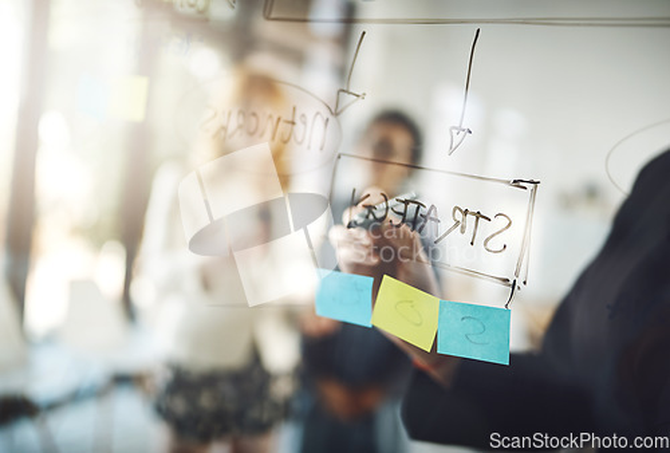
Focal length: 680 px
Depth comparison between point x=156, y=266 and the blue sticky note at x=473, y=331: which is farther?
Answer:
Point x=156, y=266, I'd say.
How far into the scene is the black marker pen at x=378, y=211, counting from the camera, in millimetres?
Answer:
Maybe 777 millimetres.
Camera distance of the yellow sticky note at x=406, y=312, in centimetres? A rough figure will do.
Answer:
Roughly 75 centimetres.
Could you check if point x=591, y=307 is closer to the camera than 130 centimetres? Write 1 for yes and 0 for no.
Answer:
1
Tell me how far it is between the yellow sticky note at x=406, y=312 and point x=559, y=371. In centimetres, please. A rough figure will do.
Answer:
I'd say 19 centimetres.
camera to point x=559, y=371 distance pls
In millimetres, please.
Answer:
Estimated at 774 millimetres.
